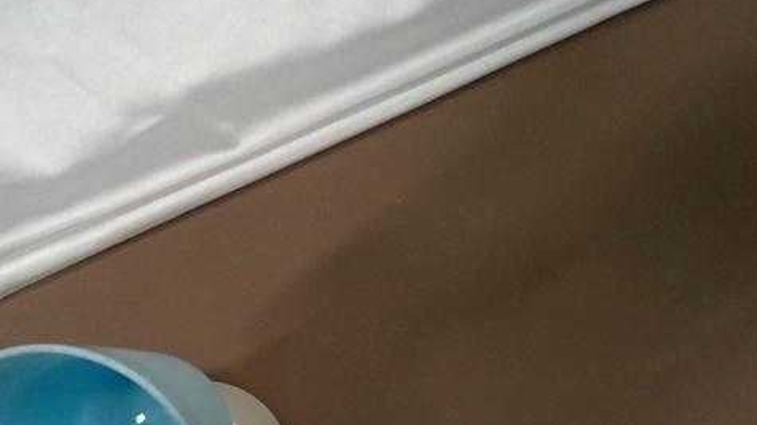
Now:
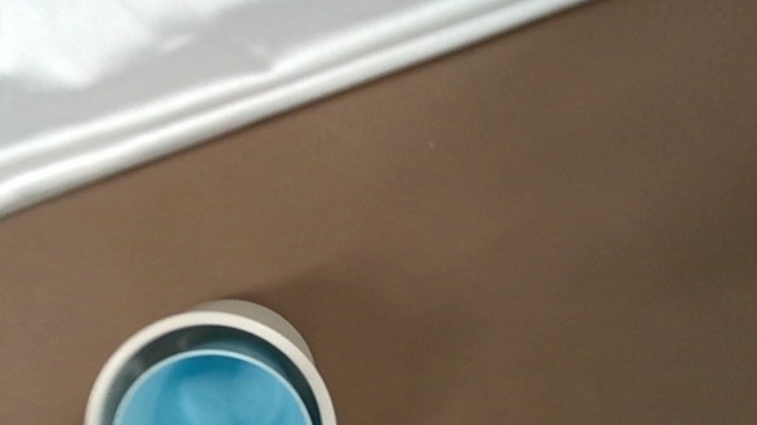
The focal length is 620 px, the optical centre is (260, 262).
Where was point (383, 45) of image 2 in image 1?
[343, 112]
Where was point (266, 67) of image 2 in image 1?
[234, 143]
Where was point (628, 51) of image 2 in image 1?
[572, 100]
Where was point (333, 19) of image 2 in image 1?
[294, 91]
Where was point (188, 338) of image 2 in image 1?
moved
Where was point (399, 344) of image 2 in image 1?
[385, 396]
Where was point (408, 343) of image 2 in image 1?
[394, 393]
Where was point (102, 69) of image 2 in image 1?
[74, 155]
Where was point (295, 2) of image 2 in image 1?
[256, 77]
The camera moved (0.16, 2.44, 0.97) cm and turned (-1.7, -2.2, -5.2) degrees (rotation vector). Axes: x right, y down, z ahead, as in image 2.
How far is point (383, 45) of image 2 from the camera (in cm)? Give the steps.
Same point in image 1: (343, 112)
Lens distortion: small
Corrected for the turn = (343, 112) rotated by (1.7, 2.2, 5.2) degrees = (382, 101)
Parallax in y = 101 - 45 = 56 px
Pixels from centre = 101 - 262 = -161 px
Depth = (focal length · move down - pixels from centre · move ahead) / parallax = (620 · 2.44 - (-161) · 0.97) / 56 = (1512.8 - (-156.17)) / 56 = 1668.97 / 56 = 29.8 cm
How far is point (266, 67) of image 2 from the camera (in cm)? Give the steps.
Same point in image 1: (234, 143)
Lens distortion: small
Corrected for the turn = (234, 143) rotated by (1.7, 2.2, 5.2) degrees = (269, 123)
Parallax in y = 123 - 67 = 56 px
Pixels from centre = 123 - 262 = -139 px
Depth = (focal length · move down - pixels from centre · move ahead) / parallax = (620 · 2.44 - (-139) · 0.97) / 56 = (1512.8 - (-134.83)) / 56 = 1647.63 / 56 = 29.4 cm
